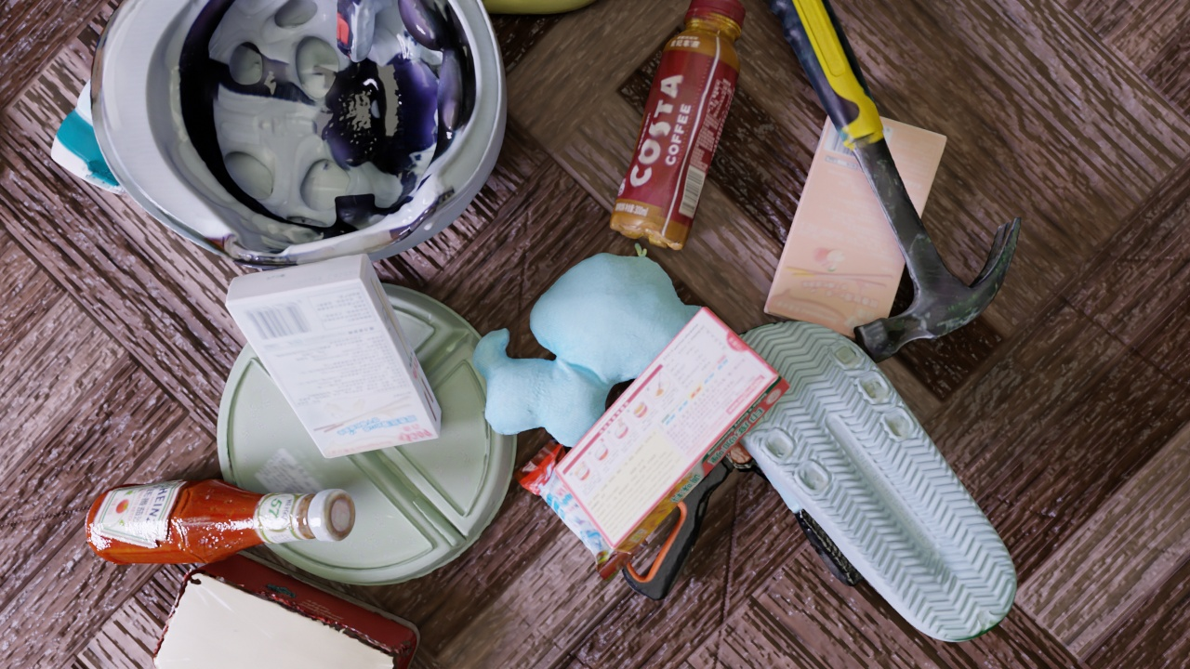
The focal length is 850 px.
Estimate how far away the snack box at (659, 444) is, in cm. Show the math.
Opposite edges: (748, 345), (586, 516)
Real size parallel to the image plane ≈ 15.7 cm
Size in pixels = sqrt((748 - 586)^2 + (516 - 345)^2) = 236 px
Depth = focal length * real size / size in pixels = 850 * 15.7 / 236 = 56.5 cm
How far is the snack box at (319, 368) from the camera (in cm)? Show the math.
Opposite edges: (289, 267), (378, 449)
Real size parallel to the image plane ≈ 13.1 cm
Size in pixels = sqrt((378 - 289)^2 + (449 - 267)^2) = 203 px
Depth = focal length * real size / size in pixels = 850 * 13.1 / 203 = 54.9 cm
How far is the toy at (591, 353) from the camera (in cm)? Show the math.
Opposite edges: (490, 427), (656, 262)
Real size parallel to the image plane ≈ 16.8 cm
Size in pixels = sqrt((656 - 490)^2 + (427 - 262)^2) = 234 px
Depth = focal length * real size / size in pixels = 850 * 16.8 / 234 = 61.0 cm
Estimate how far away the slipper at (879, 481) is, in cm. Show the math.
Opposite edges: (756, 328), (975, 636)
Real size parallel to the image plane ≈ 25.4 cm
Size in pixels = sqrt((975 - 756)^2 + (636 - 328)^2) = 378 px
Depth = focal length * real size / size in pixels = 850 * 25.4 / 378 = 57.1 cm
